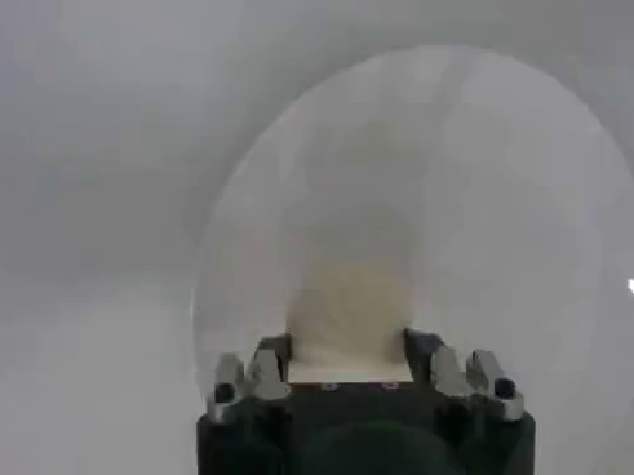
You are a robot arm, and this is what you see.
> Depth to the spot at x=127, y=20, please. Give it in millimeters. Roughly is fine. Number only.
227
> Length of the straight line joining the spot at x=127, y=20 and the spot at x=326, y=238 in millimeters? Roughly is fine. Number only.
160
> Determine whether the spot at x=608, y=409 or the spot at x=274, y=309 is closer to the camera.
spot at x=274, y=309
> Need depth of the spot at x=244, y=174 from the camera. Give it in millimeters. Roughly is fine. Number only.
237
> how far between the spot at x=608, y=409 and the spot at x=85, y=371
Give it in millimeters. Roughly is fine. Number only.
367
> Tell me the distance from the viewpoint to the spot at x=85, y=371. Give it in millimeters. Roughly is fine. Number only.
235
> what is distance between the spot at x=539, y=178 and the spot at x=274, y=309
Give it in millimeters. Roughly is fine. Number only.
196
